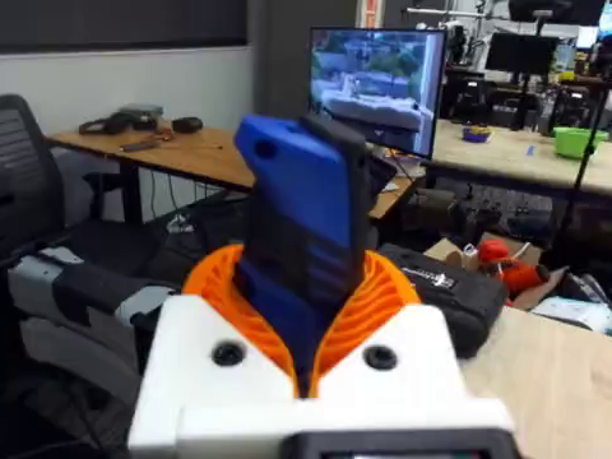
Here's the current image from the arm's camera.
The z-distance from the camera to pixel <449, 167> is 2.0 m.
From where the picture was taken, pixel <110, 72> is about 2.2 m away.
Pixel <54, 284> is at a depth of 0.4 m.
The distance between the lens and pixel <170, 88> is 2.6 m.
Comparing pixel <564, 300> with pixel <515, 60>, the nearer to the camera is pixel <564, 300>.
Straight-line distance, pixel <564, 300> to pixel <170, 88>: 2.3 m.
Pixel <515, 60> lies at a distance from pixel <54, 284> of about 4.8 m.
Seen from the camera, pixel <514, 218> lies at a depth of 2.8 m.
